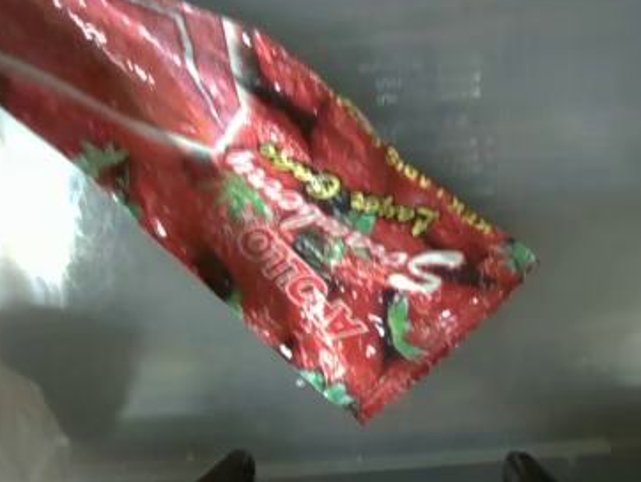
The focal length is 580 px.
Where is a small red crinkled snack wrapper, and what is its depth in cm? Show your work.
Location: (351, 259)
Opposite edges: (108, 188), (244, 27)
Span in pixels = √((244 − 108)² + (188 − 27)²) = 211 px
Actual span ≈ 4.4 cm
Depth = focal length × actual span ÷ span in pixels = 580 × 4.4 ÷ 211 = 12.1 cm
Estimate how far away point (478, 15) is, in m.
0.119
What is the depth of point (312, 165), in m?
0.119
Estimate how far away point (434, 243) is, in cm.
12.3
